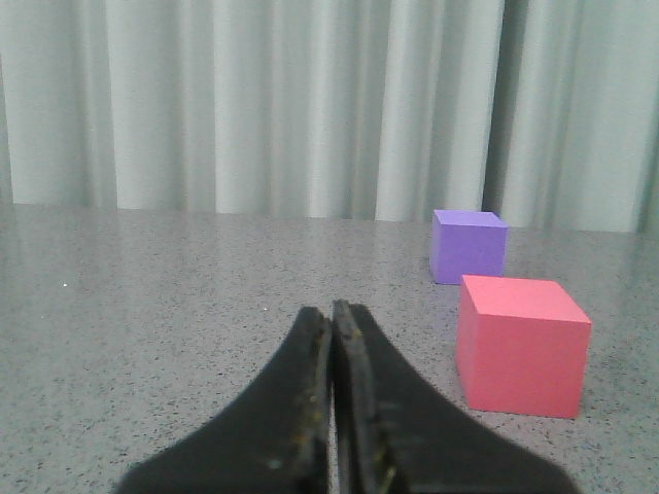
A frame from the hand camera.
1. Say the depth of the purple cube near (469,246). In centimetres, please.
47.4 centimetres
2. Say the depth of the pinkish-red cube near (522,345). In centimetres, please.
28.0 centimetres
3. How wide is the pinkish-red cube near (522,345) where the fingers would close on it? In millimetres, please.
78 millimetres
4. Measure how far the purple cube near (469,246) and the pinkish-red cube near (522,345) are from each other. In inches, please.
7.9 inches
